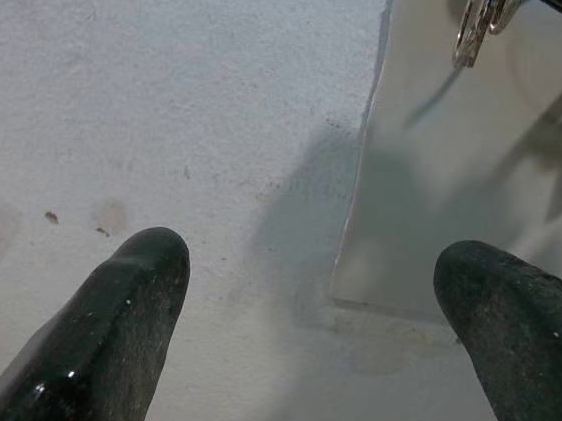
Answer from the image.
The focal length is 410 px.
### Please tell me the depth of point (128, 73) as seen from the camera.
approx. 22.2 centimeters

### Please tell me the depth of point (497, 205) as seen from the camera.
approx. 22.8 centimeters

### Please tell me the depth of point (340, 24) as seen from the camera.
approx. 20.6 centimeters

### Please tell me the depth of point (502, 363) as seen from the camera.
approx. 7.6 centimeters

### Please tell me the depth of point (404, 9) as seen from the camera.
approx. 19.9 centimeters

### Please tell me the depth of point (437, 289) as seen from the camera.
approx. 10.3 centimeters

